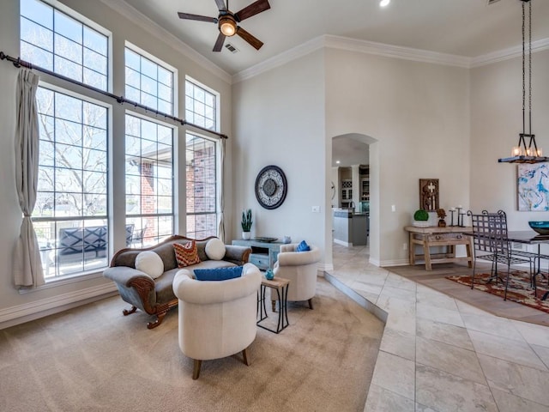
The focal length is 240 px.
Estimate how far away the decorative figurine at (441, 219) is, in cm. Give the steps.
Endpoints: (440, 208), (442, 227)
Physical size ≈ 38.5 cm
Size in the image = √((442 − 440)² + (227 − 208)²) = 19 px
Depth = focal length × physical size / size in the image = 240 × 38.5 / 19 = 486.3 cm
